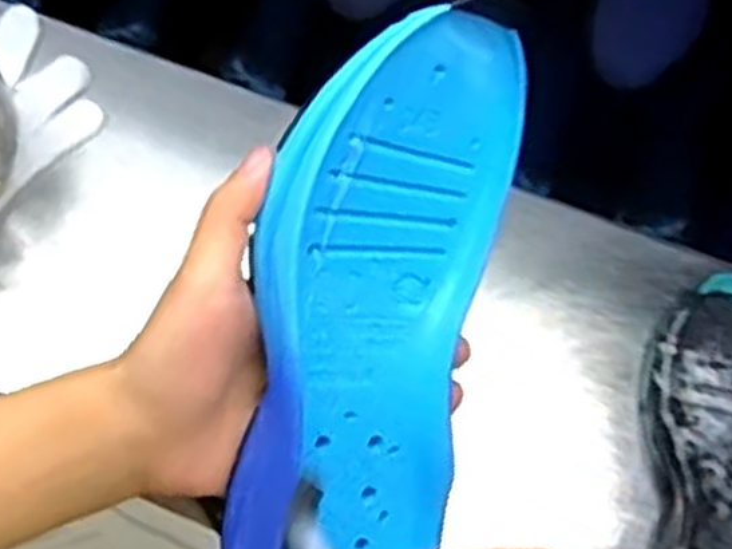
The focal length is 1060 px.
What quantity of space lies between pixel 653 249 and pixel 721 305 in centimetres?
5.2

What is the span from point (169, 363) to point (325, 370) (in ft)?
0.19

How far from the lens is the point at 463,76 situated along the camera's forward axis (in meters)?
0.38

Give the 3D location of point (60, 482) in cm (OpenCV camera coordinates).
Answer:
(-10.3, 7.0, 35.0)

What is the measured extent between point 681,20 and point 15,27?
0.46m

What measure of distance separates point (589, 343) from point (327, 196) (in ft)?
1.09

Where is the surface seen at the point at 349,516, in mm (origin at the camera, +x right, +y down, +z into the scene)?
(-6, 88, 391)

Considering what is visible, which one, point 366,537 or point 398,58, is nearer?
point 398,58

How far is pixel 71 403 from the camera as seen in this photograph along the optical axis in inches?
13.73

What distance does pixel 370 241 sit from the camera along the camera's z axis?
1.239 ft

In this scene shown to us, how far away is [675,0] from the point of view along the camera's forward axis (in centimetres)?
75.9

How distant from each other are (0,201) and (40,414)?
1.025 feet

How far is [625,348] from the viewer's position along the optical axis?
25.46 inches

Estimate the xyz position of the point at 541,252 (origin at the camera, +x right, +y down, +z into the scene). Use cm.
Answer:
(10.5, -1.4, 65.8)

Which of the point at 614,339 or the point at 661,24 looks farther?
the point at 661,24

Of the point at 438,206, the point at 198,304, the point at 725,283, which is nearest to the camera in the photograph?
the point at 198,304

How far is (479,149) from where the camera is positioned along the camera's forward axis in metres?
0.39

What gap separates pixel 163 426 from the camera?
356 mm

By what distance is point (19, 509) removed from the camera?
1.135ft

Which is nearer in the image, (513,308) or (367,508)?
(367,508)

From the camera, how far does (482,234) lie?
1.298 feet

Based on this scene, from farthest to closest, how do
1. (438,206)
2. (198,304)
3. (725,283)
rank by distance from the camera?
1. (725,283)
2. (438,206)
3. (198,304)

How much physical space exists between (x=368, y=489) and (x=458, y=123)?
0.14 metres
